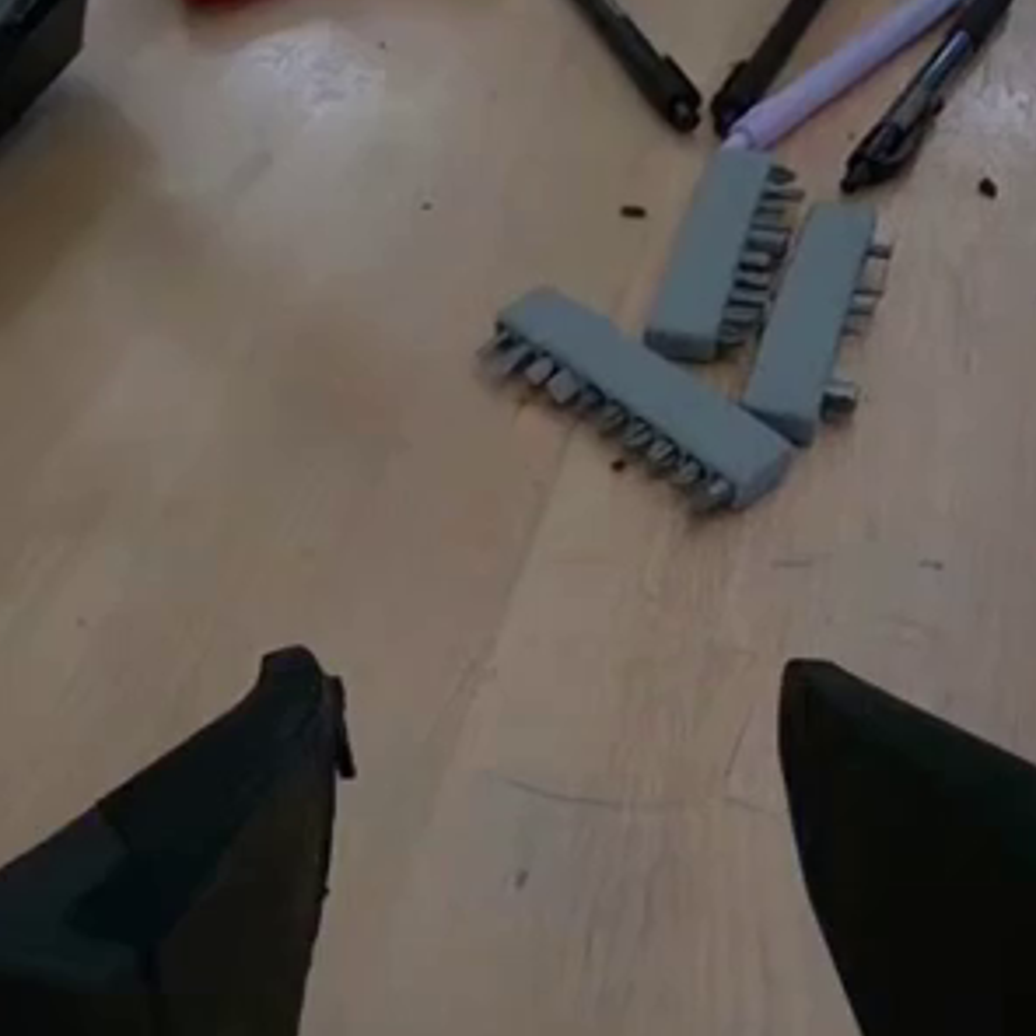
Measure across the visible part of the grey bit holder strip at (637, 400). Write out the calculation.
Physical span ≈ 2.1 cm
Edge pixels: (614, 435), (662, 362)
Span in the image = √((662 − 614)² + (435 − 362)²) = 87 px
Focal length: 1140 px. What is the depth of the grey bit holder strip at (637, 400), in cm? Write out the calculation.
Depth = focal length × physical span ÷ span in the image = 1140 × 2.1 ÷ 87 = 27.5 cm
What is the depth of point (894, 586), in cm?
23.5
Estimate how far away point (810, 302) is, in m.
0.283
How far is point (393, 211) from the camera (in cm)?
34.3
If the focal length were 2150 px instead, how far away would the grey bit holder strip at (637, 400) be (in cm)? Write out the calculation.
Depth = focal length × physical span ÷ span in the image = 2150 × 2.1 ÷ 87 = 51.9 cm
